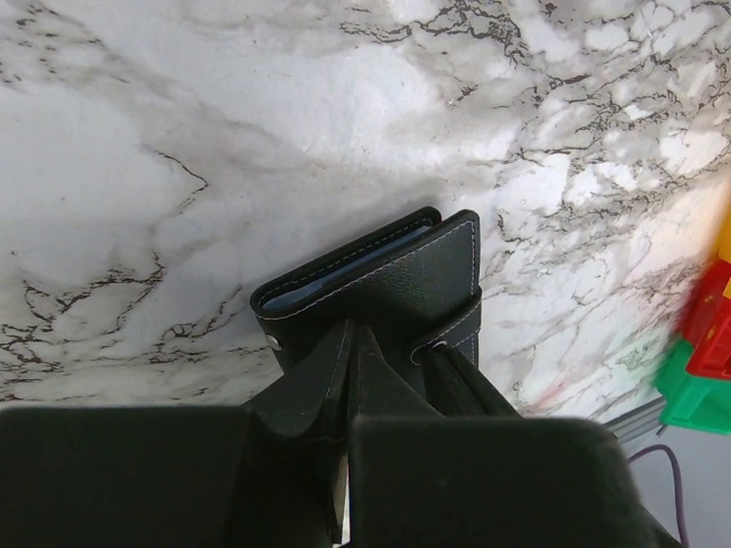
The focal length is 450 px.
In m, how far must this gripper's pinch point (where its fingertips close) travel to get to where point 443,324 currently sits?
0.040

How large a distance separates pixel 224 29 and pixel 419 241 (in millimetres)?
80

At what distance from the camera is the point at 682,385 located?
469 mm

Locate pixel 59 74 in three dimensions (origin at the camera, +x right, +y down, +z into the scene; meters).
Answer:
(-0.060, -0.040, 0.086)

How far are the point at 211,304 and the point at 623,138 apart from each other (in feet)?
0.616

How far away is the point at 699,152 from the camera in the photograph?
0.806 ft

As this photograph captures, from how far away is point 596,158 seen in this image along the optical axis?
197 millimetres

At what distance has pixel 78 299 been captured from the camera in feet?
0.368

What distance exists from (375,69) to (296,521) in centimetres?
10.7

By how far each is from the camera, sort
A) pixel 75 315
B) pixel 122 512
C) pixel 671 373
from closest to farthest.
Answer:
pixel 122 512, pixel 75 315, pixel 671 373

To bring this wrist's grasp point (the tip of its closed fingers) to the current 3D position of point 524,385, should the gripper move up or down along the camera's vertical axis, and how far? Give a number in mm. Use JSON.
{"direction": "down", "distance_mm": 54}

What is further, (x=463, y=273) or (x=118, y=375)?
(x=463, y=273)

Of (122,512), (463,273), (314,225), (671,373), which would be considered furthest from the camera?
(671,373)

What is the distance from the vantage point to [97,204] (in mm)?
102

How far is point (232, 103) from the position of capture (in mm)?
105

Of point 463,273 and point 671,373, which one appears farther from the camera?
point 671,373

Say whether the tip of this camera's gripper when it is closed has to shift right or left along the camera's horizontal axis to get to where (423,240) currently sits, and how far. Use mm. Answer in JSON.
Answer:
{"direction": "right", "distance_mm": 24}

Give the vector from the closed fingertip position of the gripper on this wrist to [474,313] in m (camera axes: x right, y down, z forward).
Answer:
(0.048, -0.005, 0.027)

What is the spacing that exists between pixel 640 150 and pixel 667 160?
0.110 ft

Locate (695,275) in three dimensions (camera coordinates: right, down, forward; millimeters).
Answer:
(273, -3, 369)

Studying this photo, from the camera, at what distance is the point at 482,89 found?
0.142 m

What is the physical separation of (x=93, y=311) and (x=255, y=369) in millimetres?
59

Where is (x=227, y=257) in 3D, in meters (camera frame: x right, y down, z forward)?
(-0.040, -0.006, 0.128)

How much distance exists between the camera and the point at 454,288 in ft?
0.535

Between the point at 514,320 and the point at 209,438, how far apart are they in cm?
22.9

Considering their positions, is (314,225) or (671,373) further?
(671,373)

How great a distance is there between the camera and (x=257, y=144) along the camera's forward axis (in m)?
0.114
